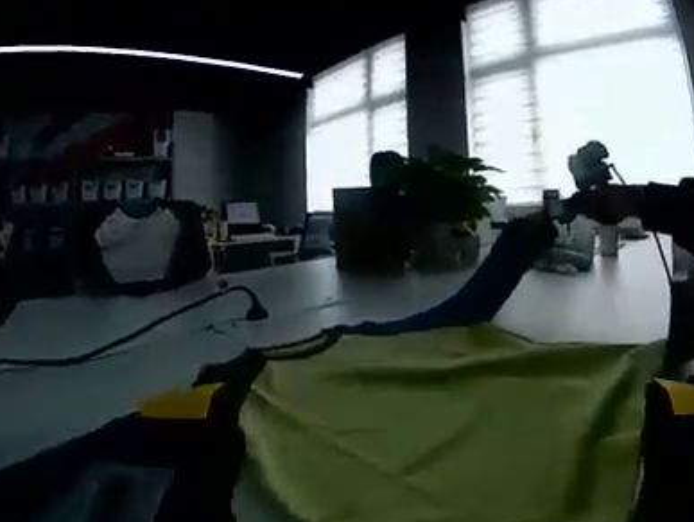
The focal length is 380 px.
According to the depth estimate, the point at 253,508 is 194 millimetres from the camera.
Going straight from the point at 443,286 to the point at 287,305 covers 342 millimetres.
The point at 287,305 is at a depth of 745 millimetres.
